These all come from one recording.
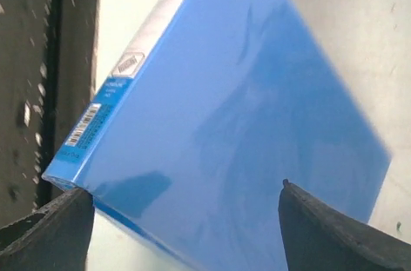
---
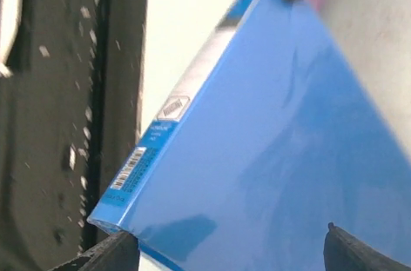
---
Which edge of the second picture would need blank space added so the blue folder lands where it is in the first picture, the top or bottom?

bottom

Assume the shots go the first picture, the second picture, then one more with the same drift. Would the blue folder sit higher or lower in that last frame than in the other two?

lower

